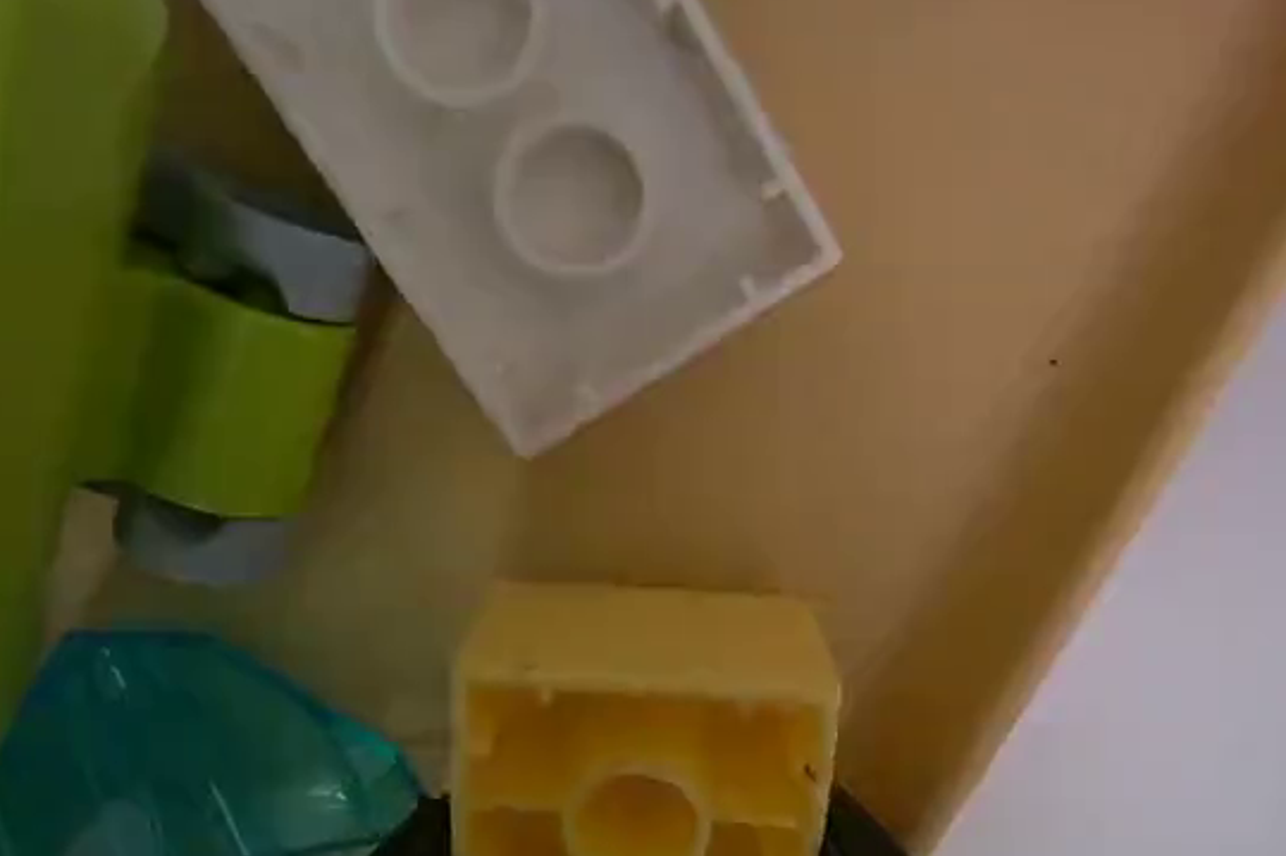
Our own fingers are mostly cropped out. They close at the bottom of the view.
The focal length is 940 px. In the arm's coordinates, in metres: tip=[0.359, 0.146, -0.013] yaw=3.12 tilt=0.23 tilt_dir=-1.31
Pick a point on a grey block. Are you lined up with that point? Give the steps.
Grey block: at (490, 149)
Spot straight below the gripper: (633, 840)
Error right in the picture ≈ -0.011 m
Error up in the picture ≈ 0.066 m
Picture right, in the arm's axes = (cos(yaw), sin(yaw)) = (cos(3.12), sin(3.12)) = (-1.000, 0.022)
Picture up, in the arm's axes = (-sin(yaw), cos(yaw)) = (-0.022, -1.000)
Move = error right × picture right + error up × picture up = -0.011 × (-1.000, 0.022) + 0.066 × (-0.022, -1.000) = (0.010, -0.066) m
Target = tip + move = (0.359, 0.146) + (0.010, -0.066) = (0.369, 0.080) m
Distance to move = √(0.010² + (-0.066)²) = 0.067 m
Lined up (within 0.02 m)? 0.067 ≥ 0.02, so no
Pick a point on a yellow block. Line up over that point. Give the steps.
Yellow block: at (647, 757)
Spot straight below the gripper: (633, 840)
Error right in the picture ≈ 0.002 m
Error up in the picture ≈ 0.018 m
Picture right, in the arm's axes = (cos(yaw), sin(yaw)) = (cos(3.12), sin(3.12)) = (-1.000, 0.022)
Picture up, in the arm's axes = (-sin(yaw), cos(yaw)) = (-0.022, -1.000)
Move = error right × picture right + error up × picture up = 0.002 × (-1.000, 0.022) + 0.018 × (-0.022, -1.000) = (-0.002, -0.018) m
Target = tip + move = (0.359, 0.146) + (-0.002, -0.018) = (0.357, 0.128) m
Distance to move = √((-0.002)² + (-0.018)²) = 0.018 m
Already lined up (within 0.02 m)? 0.018 < 0.02, so yes
